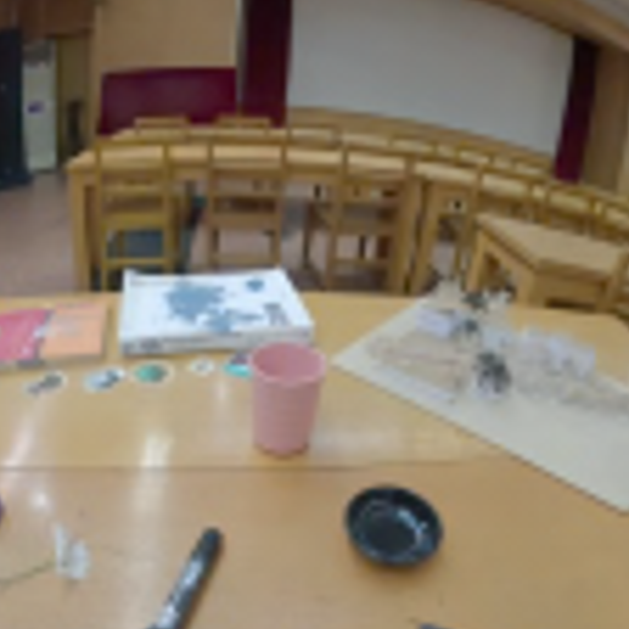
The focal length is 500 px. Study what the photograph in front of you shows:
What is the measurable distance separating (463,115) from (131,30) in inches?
187.27

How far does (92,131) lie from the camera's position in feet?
19.094

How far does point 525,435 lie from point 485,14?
7689 millimetres

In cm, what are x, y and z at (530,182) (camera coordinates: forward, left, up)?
(266.3, -128.2, 83.1)

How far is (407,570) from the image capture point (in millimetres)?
402

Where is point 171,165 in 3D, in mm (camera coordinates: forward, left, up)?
(2146, 643, 712)

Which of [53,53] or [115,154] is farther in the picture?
[53,53]

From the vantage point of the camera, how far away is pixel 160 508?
43.3cm

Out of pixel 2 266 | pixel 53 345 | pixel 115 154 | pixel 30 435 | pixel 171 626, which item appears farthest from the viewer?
pixel 2 266

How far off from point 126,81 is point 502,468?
6298 mm

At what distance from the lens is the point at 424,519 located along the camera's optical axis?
43.9 centimetres

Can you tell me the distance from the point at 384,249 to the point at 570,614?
2736 mm

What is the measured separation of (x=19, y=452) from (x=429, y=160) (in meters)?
2.912

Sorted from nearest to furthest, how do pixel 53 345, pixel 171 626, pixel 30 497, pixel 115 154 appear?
1. pixel 171 626
2. pixel 30 497
3. pixel 53 345
4. pixel 115 154

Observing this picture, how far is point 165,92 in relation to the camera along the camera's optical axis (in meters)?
5.534

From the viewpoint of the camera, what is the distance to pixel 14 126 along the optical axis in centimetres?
495.2

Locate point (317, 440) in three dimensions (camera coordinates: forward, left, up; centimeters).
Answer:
(55.0, -0.4, -14.4)

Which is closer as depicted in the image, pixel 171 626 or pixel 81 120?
pixel 171 626

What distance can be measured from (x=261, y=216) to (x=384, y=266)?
810 mm

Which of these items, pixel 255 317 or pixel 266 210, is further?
pixel 266 210

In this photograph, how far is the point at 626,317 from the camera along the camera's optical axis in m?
1.542

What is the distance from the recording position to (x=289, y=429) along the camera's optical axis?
50.5 centimetres

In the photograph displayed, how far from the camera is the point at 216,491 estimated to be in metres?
0.462
